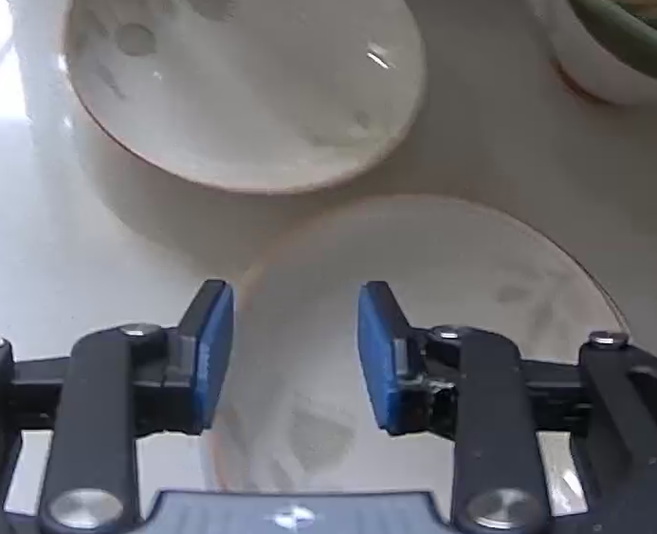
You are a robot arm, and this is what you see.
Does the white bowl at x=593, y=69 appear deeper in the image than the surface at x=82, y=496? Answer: yes
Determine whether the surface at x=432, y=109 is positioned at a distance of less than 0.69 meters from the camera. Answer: yes
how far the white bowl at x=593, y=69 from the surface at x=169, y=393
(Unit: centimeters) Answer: roughly 34.8 centimeters
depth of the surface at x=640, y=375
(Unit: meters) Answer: Its depth is about 0.095 meters.
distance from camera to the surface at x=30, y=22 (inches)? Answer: Somewhere near 13.9 inches.
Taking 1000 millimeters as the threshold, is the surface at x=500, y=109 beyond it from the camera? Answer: no
